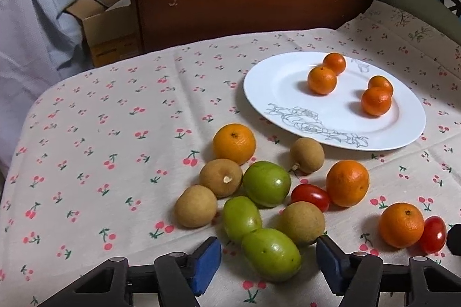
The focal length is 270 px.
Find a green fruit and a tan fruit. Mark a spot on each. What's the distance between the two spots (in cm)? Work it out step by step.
Green fruit: pixel (266, 181), depth ≈ 17.8 cm
Tan fruit: pixel (222, 175), depth ≈ 18.1 cm
Difference in the image plane ≈ 3.0 cm
Depth difference = 18.1 - 17.8 = 0.3 cm
Straight-line distance = √(difference in the image plane² + depth difference²) = √(3.0² + 0.3²) = 3.0 cm
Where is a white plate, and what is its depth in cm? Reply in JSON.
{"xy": [334, 118], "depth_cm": 26.2}
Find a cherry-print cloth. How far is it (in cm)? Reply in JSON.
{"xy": [114, 142], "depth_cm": 23.1}
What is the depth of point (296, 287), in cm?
15.1
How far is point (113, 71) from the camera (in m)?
0.32
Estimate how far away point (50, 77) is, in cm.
40.3
